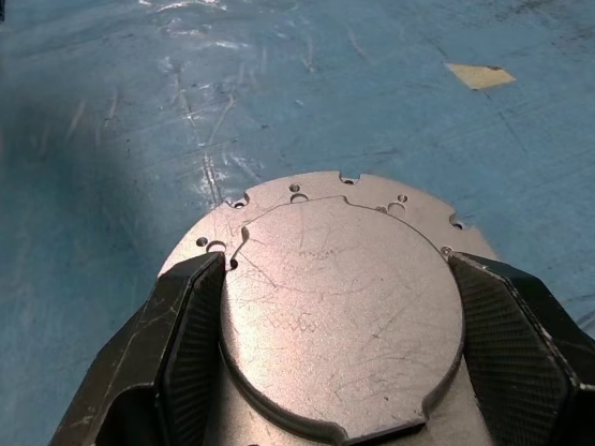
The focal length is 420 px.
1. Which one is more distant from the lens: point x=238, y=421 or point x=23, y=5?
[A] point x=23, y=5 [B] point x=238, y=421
A
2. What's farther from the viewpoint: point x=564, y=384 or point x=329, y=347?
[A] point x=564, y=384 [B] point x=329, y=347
B
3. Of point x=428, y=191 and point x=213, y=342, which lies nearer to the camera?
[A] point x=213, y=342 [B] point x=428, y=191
A
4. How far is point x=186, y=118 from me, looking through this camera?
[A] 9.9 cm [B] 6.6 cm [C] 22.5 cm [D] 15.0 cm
C
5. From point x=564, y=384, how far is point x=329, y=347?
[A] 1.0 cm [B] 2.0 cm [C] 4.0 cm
C
